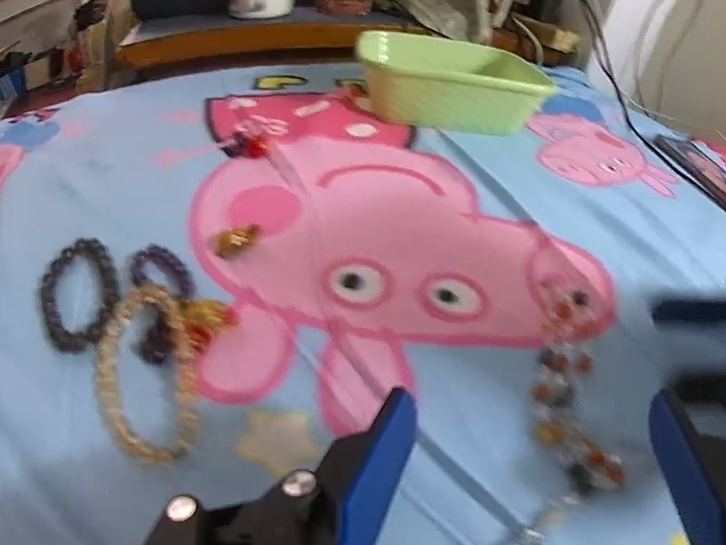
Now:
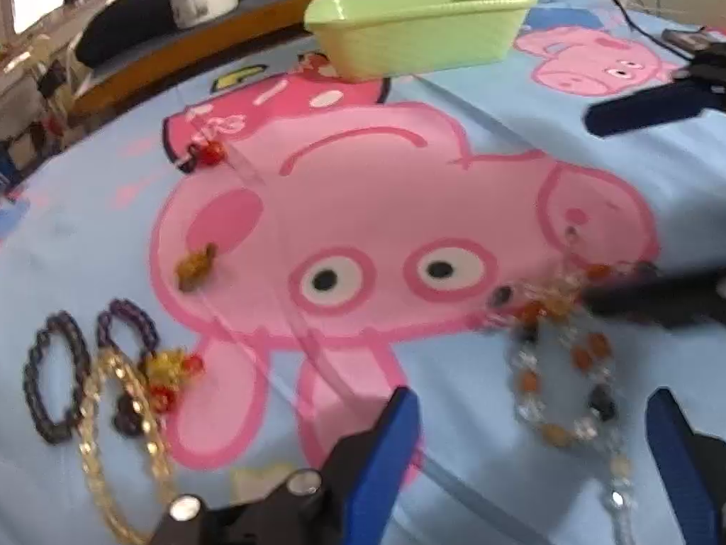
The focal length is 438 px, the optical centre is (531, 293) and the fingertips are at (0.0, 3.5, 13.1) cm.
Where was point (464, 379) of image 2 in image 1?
[460, 386]
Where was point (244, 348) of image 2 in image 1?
[275, 316]
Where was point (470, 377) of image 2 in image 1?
[465, 386]
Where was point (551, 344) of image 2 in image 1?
[531, 372]
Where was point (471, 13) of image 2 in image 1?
[499, 89]
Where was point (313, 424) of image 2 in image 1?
[332, 388]
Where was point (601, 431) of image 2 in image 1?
[567, 449]
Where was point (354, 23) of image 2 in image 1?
[402, 71]
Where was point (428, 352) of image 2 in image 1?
[433, 357]
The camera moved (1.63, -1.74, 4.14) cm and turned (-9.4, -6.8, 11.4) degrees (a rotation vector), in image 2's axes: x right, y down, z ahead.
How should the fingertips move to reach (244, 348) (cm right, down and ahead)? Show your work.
Same point in image 1: (275, 316)
Lens distortion: too large to triangulate
Estimated depth ≈ 12.8 cm
Right of the camera ≈ -10.1 cm
Down from the camera ≈ 1.9 cm
From the fingertips = (right, down, depth) - fingertips = (-10.1, 1.9, 12.8) - (0.0, 3.5, 13.1) = (-10.1, -1.6, -0.3) cm
Between the fingers? no
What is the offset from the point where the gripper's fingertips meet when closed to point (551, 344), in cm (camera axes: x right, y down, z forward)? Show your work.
Same point in image 1: (531, 372)
Lens distortion: small
With the camera's turn undone = (531, 372) rotated by (9.4, 6.8, -11.4) degrees = (591, 293)
Disparity in y = 293 - 344 = -51 px
Pixels from centre = 293 - 293 = 0 px
Depth = (focal length * move down - pixels from centre * move ahead) / disparity = (438 * (-1.74) - 0 * 4.14) / (-51) = (-762.12 - 0) / (-51) = -762.12 / (-51) = 14.9 cm
Right of the camera = (x - centre x) * depth / focal length = (551 - 531) * 14.9 / 438 = 0.7 cm
Down from the camera = (y - centre y) * depth / focal length = (344 - 293) * 14.9 / 438 = 1.7 cm
From the fingertips = (right, down, depth) - fingertips = (0.7, 1.7, 14.9) - (0.0, 3.5, 13.1) = (0.7, -1.8, 1.8) cm
Between the fingers? no
